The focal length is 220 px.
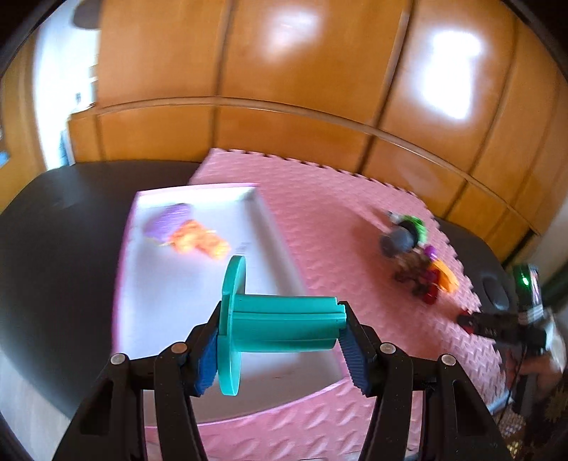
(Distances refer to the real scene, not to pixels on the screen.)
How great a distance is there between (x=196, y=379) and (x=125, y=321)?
0.159 metres

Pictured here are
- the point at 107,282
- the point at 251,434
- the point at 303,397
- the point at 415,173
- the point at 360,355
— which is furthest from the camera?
the point at 415,173

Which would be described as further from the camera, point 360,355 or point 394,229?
point 394,229

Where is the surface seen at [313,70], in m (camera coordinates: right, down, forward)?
(0.066, -0.375, 0.345)

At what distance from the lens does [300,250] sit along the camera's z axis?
29.4 centimetres

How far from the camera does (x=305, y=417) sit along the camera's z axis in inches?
5.89

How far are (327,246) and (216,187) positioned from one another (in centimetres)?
18.7

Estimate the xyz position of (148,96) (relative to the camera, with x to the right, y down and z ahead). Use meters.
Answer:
(-0.326, -0.369, 0.362)

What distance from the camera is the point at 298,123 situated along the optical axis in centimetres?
44.1

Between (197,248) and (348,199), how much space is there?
0.306 m

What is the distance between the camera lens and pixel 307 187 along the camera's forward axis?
418 mm

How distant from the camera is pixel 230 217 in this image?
30.2 cm

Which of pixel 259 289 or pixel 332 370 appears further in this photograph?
pixel 259 289

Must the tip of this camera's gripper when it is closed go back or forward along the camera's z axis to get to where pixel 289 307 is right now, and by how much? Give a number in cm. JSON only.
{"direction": "back", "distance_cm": 2.7}

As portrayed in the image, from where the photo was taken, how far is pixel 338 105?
1.317 feet

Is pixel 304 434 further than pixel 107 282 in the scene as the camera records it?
No

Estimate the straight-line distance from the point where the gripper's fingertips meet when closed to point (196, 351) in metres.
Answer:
0.067

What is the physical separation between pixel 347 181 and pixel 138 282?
460mm

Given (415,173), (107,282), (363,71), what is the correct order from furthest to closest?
(415,173), (363,71), (107,282)

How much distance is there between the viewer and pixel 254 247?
27.4 centimetres

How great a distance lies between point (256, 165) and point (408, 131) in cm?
38.8

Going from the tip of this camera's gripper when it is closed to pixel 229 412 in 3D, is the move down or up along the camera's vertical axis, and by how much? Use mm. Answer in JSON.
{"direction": "down", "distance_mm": 103}

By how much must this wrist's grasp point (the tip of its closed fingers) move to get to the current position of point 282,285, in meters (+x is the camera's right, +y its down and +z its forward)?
(0.000, 0.008, 0.112)

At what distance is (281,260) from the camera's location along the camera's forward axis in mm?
257

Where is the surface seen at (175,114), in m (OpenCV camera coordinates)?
(-0.258, -0.322, 0.408)

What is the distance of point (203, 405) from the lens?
0.138 m

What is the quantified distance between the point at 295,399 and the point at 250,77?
544 millimetres
